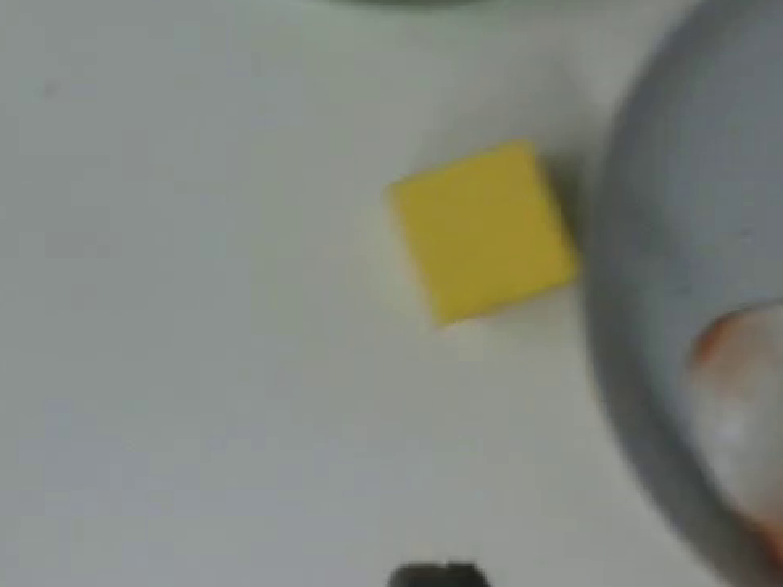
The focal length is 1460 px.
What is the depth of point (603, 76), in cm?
37.0
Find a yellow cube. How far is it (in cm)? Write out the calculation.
Position in the image: (476, 210)
Opposite edges: (414, 259), (555, 204)
Apparent span = sqrt((555 - 414)^2 + (259 - 204)^2) = 151 px
True span: about 3.4 cm
Depth = focal length * true span / apparent span = 1460 * 3.4 / 151 = 32.9 cm
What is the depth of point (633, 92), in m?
0.353
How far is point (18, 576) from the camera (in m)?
0.382
